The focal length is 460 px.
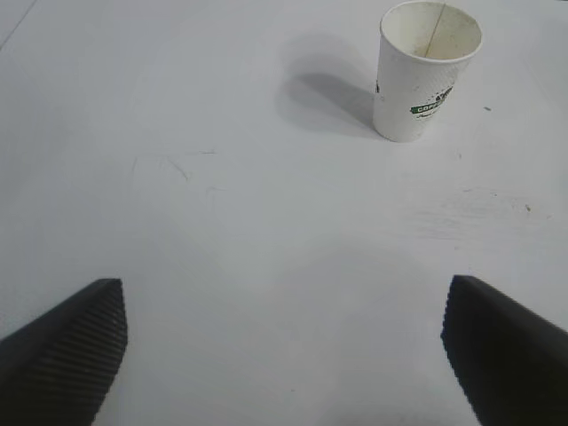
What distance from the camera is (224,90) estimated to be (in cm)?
49.9

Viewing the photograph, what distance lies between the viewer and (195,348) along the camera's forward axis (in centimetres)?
34.5

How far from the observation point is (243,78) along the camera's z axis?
510 millimetres

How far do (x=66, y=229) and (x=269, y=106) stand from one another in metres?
0.231

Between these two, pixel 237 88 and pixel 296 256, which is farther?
pixel 237 88

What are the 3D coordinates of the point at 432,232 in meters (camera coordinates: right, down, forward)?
(0.127, 0.028, 0.409)

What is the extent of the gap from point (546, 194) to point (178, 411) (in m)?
0.374

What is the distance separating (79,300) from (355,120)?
412 mm

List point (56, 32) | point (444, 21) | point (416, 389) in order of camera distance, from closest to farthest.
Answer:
point (416, 389) → point (444, 21) → point (56, 32)

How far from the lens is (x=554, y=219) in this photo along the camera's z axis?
0.422 metres

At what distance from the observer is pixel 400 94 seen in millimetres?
407

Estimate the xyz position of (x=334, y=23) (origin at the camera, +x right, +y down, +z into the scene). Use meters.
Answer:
(0.055, -0.220, 0.570)

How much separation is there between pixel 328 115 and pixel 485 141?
0.163 meters

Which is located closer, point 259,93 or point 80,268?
point 80,268

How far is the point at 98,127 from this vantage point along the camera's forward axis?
46.1 cm

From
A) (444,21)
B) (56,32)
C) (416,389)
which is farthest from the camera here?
(56,32)

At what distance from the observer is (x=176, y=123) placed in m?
0.469

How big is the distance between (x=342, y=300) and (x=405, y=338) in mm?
55

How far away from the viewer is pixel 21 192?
1.363 feet

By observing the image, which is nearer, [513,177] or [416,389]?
[416,389]

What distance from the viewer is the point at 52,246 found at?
0.388 m

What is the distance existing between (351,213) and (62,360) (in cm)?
34.2

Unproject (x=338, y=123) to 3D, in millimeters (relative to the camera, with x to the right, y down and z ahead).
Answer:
(51, -81, 480)
